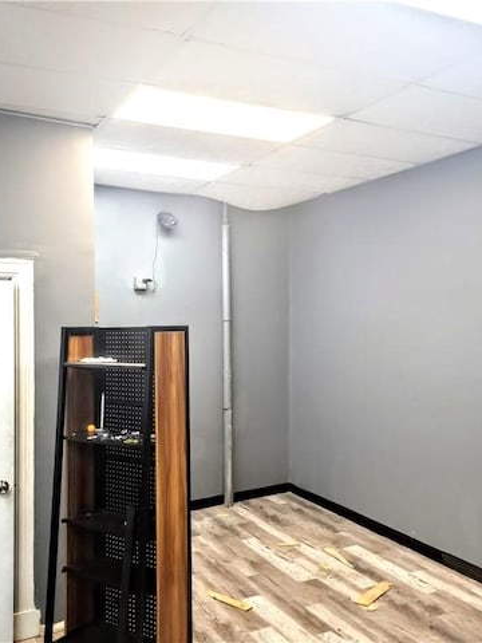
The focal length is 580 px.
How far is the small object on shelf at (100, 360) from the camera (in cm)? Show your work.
Endpoints: (78, 360), (117, 360)
Real span ~ 19.7 cm
Span in the image = 117 - 78 = 39 px
Depth = focal length * real span / span in the image = 580 * 19.7 / 39 = 293.0 cm
